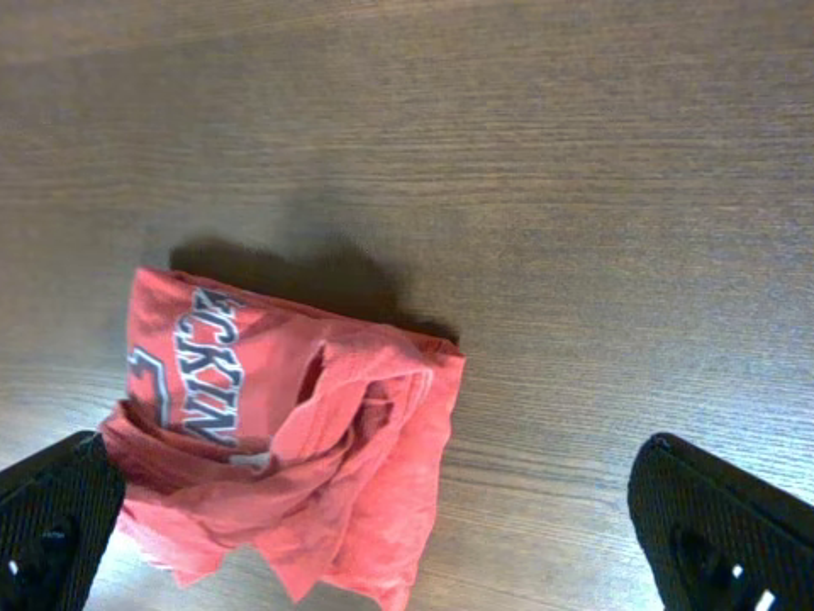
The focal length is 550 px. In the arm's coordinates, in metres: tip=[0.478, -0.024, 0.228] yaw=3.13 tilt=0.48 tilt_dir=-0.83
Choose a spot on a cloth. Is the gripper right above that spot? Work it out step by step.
Cloth: pixel (301, 443)
Spot straight below the gripper: (512, 331)
Offset right in the image ≈ -0.090 m
Offset up in the image ≈ -0.049 m
Image right, in the arm's axes = (cos(yaw), sin(yaw)) = (cos(3.13), sin(3.13)) = (-1.000, 0.012)
Image up, in the arm's axes = (-sin(yaw), cos(yaw)) = (-0.012, -1.000)
Move = offset right × image right + offset up × image up = -0.090 × (-1.000, 0.012) + (-0.049) × (-0.012, -1.000) = (0.091, 0.048) m
New position = tip + move = (0.478, -0.024) + (0.091, 0.048) = (0.569, 0.024) m
Distance to move = √(0.091² + 0.048²) = 0.103 m
Lined up (within 0.02 m)? 0.103 ≥ 0.02, so no
